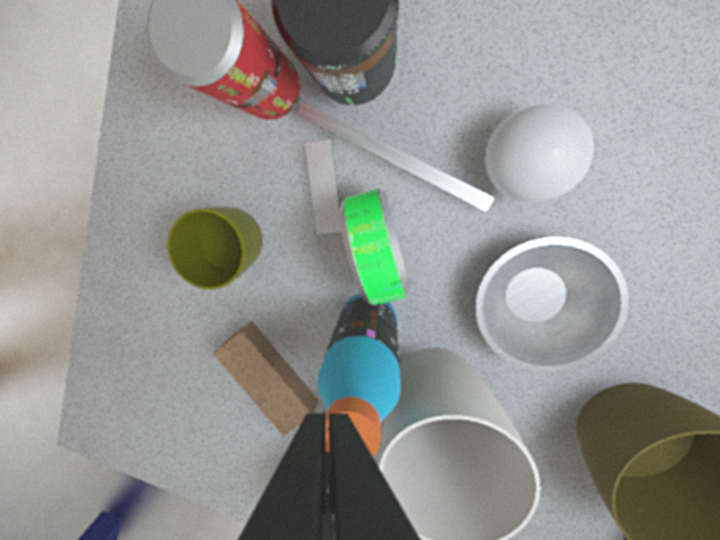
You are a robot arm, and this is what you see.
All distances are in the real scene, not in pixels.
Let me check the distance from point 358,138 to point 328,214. 67mm
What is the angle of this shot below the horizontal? 75°
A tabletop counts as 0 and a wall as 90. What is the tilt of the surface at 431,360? 83°
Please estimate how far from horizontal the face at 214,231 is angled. 0°
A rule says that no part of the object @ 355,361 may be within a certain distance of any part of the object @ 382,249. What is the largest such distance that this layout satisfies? 6mm
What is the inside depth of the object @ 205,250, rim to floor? 45mm
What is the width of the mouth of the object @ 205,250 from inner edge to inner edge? 62mm
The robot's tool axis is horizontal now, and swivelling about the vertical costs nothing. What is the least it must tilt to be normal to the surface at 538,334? 54°
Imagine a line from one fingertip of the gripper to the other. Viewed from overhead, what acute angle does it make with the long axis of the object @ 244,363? 50°
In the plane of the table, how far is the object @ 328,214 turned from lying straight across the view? 84°
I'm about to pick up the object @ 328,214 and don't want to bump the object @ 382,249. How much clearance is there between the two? 9mm
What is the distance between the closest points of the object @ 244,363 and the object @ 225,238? 49mm
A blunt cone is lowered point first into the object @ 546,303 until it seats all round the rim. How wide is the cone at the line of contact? 98mm
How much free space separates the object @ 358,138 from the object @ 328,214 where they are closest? 5mm
